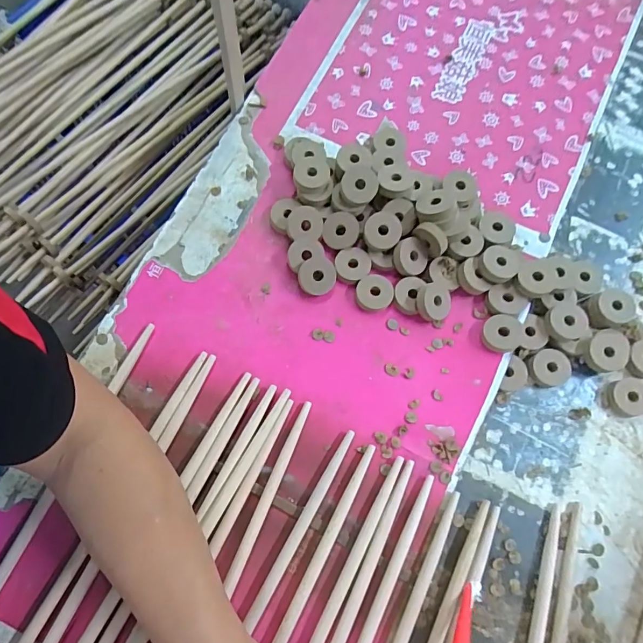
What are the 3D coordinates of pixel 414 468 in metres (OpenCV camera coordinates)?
(0.079, 0.132, 0.361)

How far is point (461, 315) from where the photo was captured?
418 mm

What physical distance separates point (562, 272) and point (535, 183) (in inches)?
4.37

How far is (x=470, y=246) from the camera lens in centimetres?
42.9

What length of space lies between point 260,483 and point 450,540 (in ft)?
0.556

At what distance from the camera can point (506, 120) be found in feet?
1.667

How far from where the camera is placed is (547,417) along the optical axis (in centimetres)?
40.0

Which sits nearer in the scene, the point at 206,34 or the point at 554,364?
the point at 554,364

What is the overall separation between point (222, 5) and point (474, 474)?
44.5cm

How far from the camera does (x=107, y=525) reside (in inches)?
9.69

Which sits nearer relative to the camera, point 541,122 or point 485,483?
point 485,483

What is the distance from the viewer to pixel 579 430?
400 millimetres

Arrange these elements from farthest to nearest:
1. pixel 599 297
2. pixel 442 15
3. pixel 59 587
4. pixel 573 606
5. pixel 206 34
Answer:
1. pixel 206 34
2. pixel 442 15
3. pixel 599 297
4. pixel 573 606
5. pixel 59 587

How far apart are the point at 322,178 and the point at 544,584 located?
1.351ft

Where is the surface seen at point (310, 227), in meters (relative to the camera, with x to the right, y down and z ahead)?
(-0.014, -0.087, 0.418)

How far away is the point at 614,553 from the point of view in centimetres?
36.4

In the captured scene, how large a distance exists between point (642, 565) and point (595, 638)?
7.5 centimetres

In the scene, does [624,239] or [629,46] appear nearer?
[624,239]

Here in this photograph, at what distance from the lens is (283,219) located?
422 mm

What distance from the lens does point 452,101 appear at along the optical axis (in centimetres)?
51.3

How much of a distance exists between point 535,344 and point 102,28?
90.4 cm

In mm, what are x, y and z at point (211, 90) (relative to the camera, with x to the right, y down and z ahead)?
(-198, -392, 756)

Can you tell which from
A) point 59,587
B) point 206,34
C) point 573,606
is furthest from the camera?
point 206,34
